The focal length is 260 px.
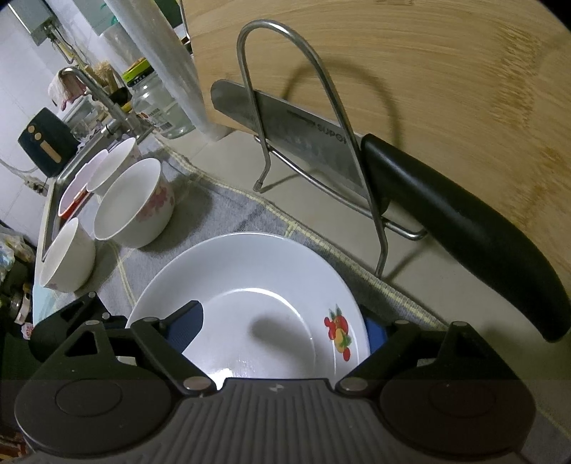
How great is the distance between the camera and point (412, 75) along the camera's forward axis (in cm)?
8.5

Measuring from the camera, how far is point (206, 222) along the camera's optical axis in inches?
9.98

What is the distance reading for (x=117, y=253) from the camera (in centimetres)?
29.4

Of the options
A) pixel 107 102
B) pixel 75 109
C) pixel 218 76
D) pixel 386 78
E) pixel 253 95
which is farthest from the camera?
pixel 75 109

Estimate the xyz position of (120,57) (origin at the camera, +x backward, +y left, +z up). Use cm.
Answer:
(-33.4, 28.7, 34.6)

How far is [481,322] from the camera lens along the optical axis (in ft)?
0.394

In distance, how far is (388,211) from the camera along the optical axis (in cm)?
18.6

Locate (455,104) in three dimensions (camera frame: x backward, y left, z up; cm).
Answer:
(-7.7, -7.2, 5.7)

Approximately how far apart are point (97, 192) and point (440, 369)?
1.391 ft

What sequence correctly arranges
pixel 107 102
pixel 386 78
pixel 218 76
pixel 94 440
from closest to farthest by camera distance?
1. pixel 94 440
2. pixel 386 78
3. pixel 218 76
4. pixel 107 102

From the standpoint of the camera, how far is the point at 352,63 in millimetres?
103

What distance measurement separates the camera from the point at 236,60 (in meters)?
0.163

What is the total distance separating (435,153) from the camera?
0.323 feet

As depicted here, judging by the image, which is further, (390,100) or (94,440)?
(390,100)

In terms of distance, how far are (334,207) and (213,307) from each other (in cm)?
12.0

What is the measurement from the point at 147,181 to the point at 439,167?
0.957 ft

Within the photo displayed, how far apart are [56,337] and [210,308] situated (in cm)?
14.0

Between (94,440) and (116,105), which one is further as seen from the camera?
(116,105)

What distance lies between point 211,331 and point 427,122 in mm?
184

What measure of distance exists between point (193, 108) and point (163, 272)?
22.4 cm

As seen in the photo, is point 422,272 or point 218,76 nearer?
point 422,272

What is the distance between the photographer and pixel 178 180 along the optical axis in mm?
310

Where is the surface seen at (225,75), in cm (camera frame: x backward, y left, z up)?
(-18.4, 4.2, 13.9)
